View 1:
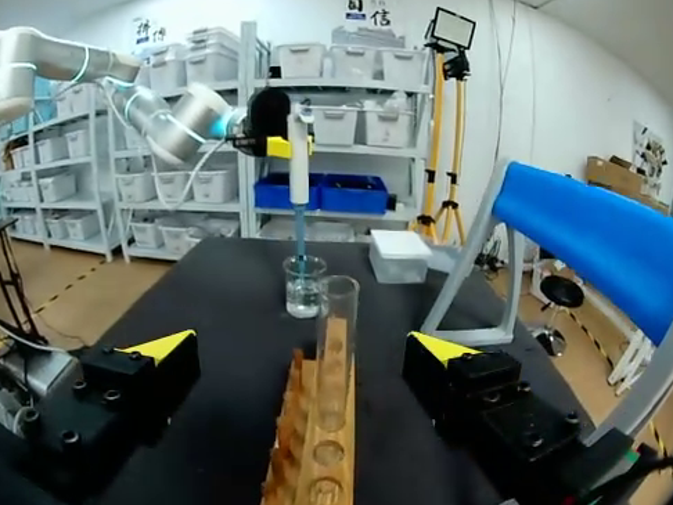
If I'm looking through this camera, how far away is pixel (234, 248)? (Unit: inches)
27.1
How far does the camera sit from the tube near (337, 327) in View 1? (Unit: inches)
5.9
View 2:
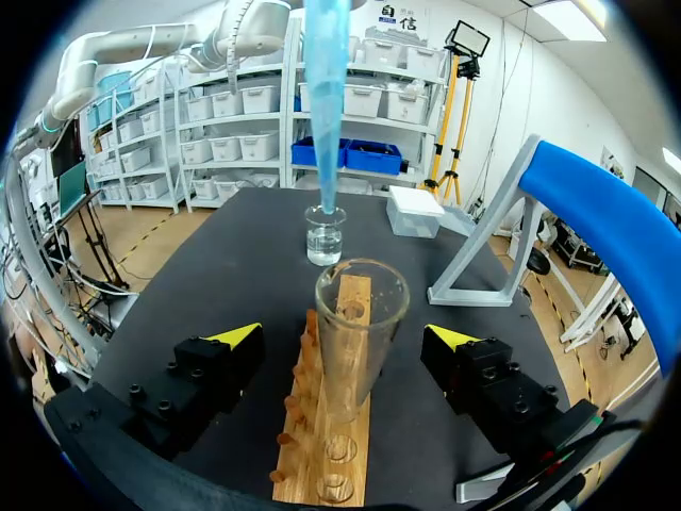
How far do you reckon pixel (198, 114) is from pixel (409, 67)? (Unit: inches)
72.6
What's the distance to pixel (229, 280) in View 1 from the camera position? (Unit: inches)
21.4
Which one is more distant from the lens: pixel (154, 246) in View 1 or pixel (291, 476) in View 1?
pixel (154, 246) in View 1
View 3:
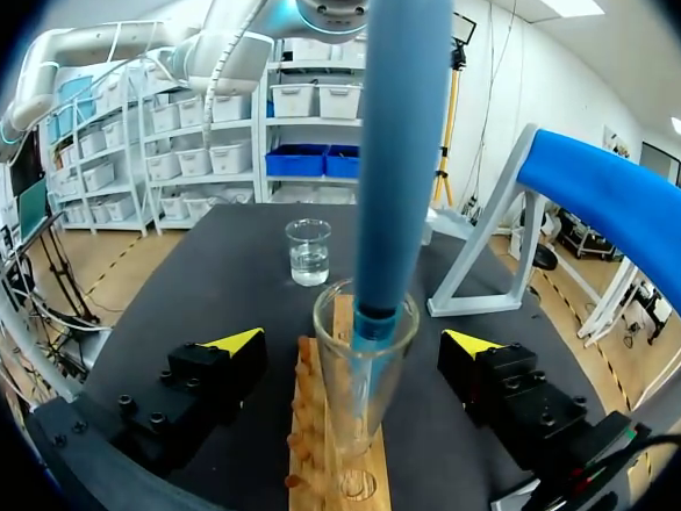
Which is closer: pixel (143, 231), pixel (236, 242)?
pixel (236, 242)
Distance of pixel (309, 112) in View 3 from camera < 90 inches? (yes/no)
Yes
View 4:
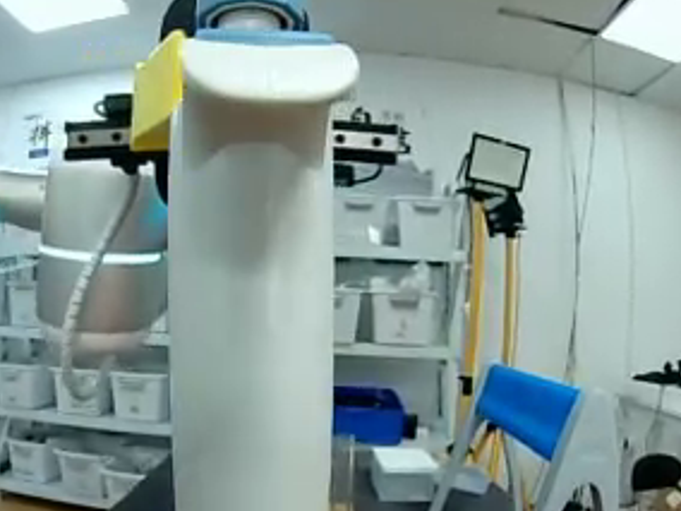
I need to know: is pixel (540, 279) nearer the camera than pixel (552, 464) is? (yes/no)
No
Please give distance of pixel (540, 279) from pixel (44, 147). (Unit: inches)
122.1
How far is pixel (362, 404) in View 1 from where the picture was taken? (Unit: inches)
11.9
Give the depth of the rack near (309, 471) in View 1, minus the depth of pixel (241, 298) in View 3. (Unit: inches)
-7.3
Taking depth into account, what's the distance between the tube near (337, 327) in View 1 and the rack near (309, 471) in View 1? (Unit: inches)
4.1
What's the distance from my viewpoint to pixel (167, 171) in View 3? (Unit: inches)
63.4
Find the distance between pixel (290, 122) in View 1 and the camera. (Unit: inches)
13.3
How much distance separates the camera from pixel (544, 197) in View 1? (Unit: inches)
8.7
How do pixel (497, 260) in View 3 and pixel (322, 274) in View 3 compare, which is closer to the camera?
pixel (322, 274) in View 3
